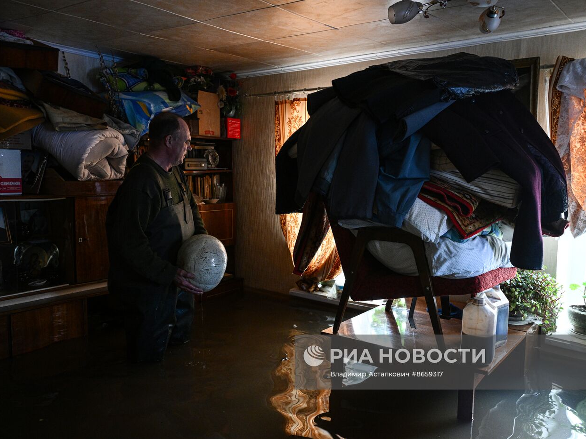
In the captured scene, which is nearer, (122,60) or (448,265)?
(448,265)

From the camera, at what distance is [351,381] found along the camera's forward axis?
311 cm

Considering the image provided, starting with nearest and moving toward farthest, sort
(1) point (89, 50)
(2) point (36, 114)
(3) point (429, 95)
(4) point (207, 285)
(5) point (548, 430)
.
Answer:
(3) point (429, 95) → (5) point (548, 430) → (4) point (207, 285) → (2) point (36, 114) → (1) point (89, 50)

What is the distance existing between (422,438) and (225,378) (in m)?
1.32

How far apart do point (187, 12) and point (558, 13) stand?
2.48 metres

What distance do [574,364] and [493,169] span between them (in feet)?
7.77

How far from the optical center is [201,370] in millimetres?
3327

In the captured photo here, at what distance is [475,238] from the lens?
2081 mm

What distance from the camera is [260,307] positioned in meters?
4.86

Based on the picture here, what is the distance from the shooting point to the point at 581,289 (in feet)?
12.6

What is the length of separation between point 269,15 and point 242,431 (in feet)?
8.70

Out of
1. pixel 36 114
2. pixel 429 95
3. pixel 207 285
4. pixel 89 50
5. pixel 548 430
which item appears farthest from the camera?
pixel 89 50

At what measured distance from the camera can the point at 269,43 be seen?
165 inches

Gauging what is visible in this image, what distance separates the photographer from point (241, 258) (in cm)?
575

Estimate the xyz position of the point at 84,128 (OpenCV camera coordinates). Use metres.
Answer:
(-1.64, -0.72, 3.86)

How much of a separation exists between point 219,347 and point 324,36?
260 centimetres

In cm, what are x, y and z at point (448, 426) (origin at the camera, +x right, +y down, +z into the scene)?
(82, 109, 258)

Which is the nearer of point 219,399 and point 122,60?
point 219,399

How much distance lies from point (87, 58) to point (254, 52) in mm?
1528

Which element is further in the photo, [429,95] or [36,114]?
[36,114]

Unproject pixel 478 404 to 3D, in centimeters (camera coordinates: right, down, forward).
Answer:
(108, 109, 286)

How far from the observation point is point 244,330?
4.17m

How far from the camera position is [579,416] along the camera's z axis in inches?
108
